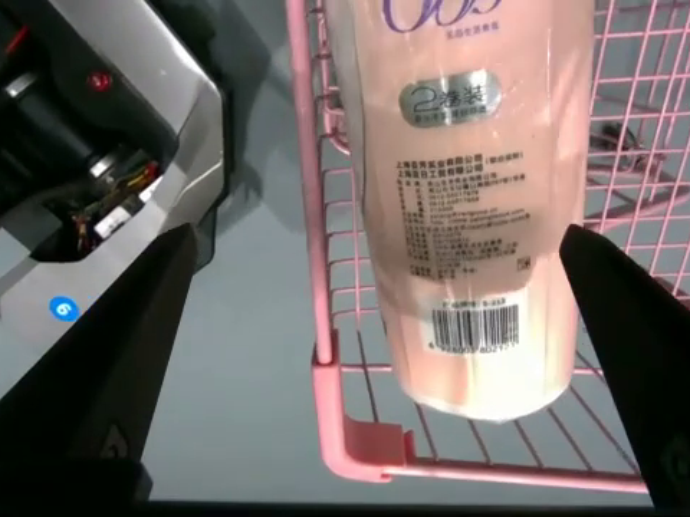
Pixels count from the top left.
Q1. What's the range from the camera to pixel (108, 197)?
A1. 797mm

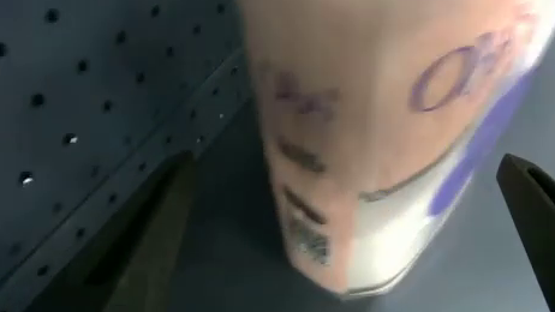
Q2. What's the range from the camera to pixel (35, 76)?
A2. 185mm

